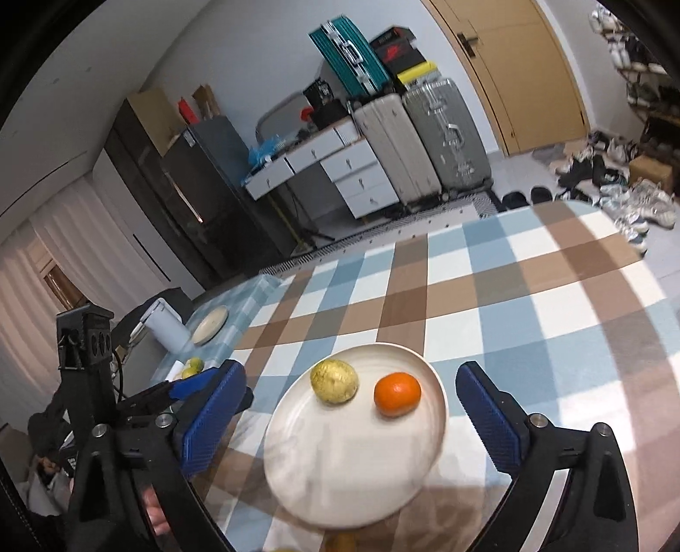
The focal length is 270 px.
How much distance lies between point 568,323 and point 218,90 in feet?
10.485

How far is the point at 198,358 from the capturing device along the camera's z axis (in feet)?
2.612

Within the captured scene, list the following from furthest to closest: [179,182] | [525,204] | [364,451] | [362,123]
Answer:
[179,182] → [362,123] → [525,204] → [364,451]

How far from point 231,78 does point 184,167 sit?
105.1 centimetres

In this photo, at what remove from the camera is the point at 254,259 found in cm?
266.0

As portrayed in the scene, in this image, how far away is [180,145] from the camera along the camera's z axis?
196.8 cm

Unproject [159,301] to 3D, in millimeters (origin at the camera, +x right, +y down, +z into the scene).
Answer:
(-886, 111, 1085)

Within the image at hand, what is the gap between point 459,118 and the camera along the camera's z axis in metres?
1.376

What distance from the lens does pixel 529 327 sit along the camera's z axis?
0.757 feet

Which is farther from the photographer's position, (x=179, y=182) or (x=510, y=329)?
(x=179, y=182)

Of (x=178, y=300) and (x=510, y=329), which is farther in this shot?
(x=178, y=300)

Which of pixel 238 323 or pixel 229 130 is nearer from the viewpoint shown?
pixel 238 323

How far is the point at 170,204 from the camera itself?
2.523 m

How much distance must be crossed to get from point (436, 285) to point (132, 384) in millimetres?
1459

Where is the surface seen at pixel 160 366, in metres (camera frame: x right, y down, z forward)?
(-0.939, 0.448, 1.099)

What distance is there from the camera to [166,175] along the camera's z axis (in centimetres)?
226.9

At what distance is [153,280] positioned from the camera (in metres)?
3.225

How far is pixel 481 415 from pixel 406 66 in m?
2.040

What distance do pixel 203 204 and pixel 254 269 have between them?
90.2cm

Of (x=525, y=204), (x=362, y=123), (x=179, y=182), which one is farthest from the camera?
(x=179, y=182)

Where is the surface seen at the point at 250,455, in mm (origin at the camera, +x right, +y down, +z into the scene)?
(-123, 237, 282)

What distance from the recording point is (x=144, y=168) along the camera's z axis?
7.496ft

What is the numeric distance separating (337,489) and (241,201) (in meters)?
2.382
